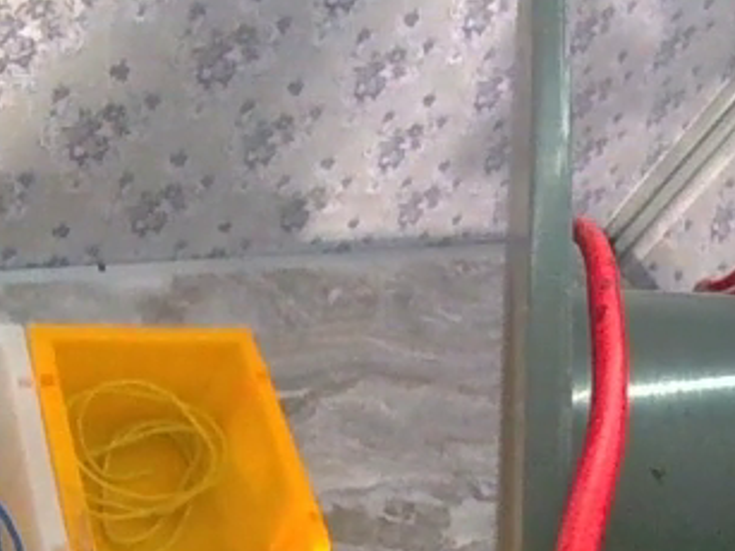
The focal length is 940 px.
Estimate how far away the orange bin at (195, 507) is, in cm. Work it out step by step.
Real size ≈ 12.1 cm
Edge pixels: (65, 522), (313, 494)
Size in pixels = √((313 - 65)² + (522 - 494)²) = 250 px
Distance = focal length × real size / size in pixels = 940 × 12.1 / 250 = 45.5 cm
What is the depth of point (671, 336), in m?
0.132
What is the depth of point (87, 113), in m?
0.531
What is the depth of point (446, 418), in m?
0.697
